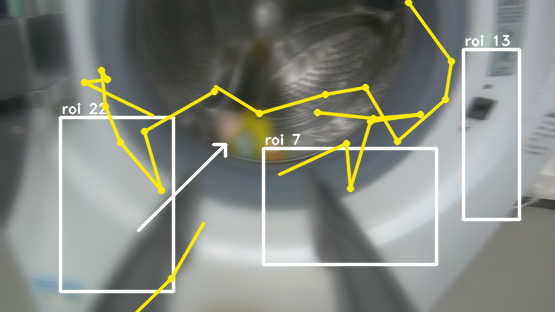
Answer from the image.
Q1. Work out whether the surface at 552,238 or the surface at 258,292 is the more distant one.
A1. The surface at 552,238.

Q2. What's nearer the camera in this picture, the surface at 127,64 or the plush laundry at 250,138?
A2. The surface at 127,64.

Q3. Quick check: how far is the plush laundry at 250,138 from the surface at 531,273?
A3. 87.2 cm.

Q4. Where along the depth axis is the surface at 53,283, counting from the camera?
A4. 40.1 cm.

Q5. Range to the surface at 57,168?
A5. 32.1 cm.

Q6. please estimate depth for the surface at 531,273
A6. 81.1 cm.

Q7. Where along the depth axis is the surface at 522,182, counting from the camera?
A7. 35.1 cm.

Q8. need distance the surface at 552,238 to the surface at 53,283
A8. 133.4 cm.

